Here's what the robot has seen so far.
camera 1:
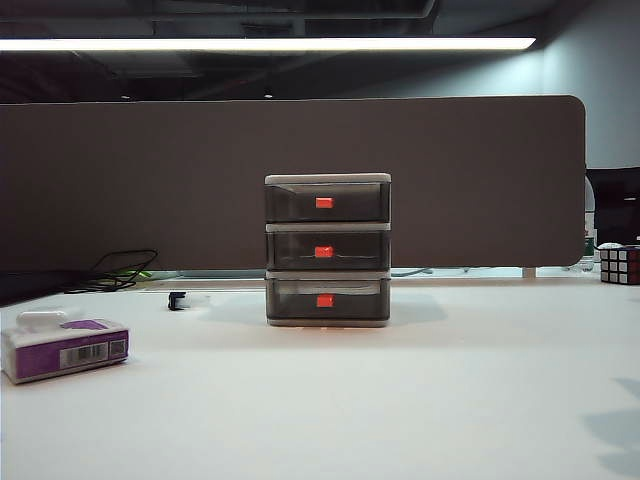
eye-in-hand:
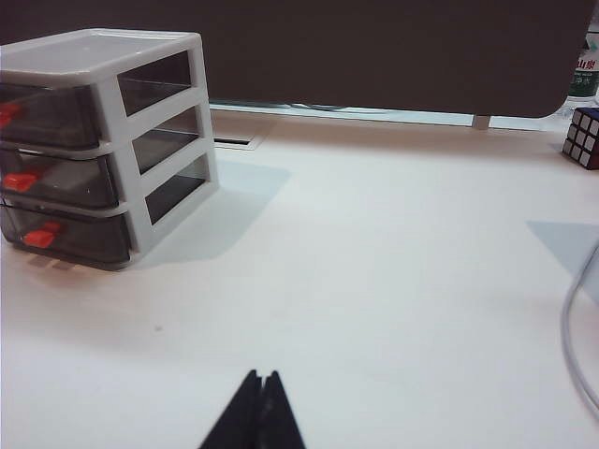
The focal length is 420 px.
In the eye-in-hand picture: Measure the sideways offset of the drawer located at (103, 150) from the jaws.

0.14 m to the left

